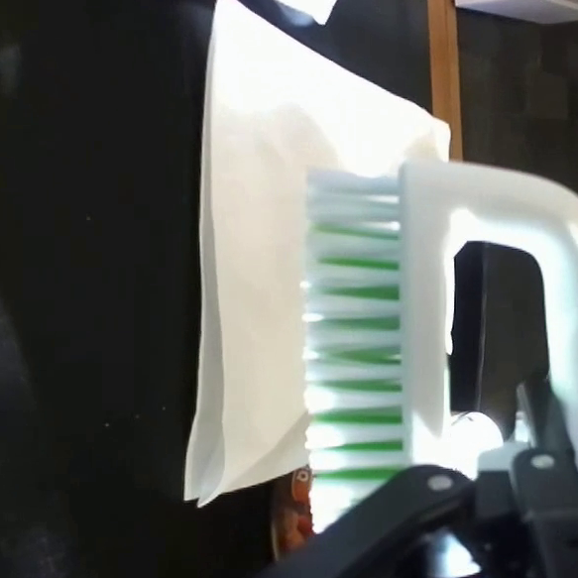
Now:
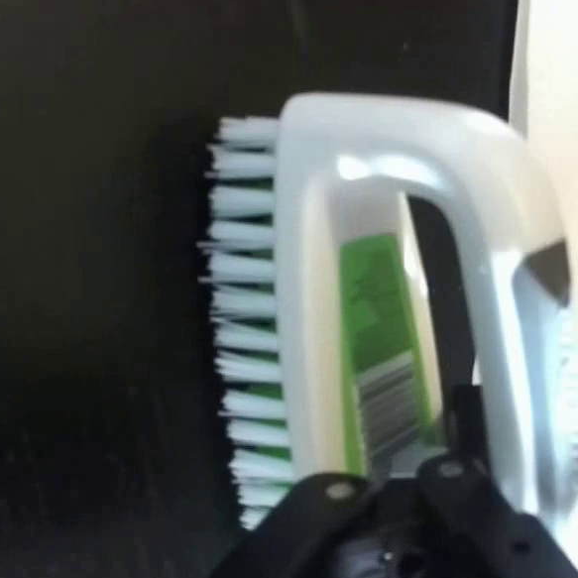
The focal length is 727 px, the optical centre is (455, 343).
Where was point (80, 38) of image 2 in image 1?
out of view
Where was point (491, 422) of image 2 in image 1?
moved
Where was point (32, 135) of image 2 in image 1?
out of view
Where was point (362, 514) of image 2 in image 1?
on the gripper
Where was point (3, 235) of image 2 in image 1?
out of view
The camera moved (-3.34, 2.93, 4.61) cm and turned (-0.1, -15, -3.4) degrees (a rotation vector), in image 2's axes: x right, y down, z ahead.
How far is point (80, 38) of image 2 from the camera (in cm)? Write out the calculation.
Same point in image 1: out of view, so can't triangulate
Depth by eye ~ 11.8 cm
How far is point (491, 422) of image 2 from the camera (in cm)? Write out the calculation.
Same point in image 1: it moved, so can't triangulate
Depth by eye ~ 13.3 cm
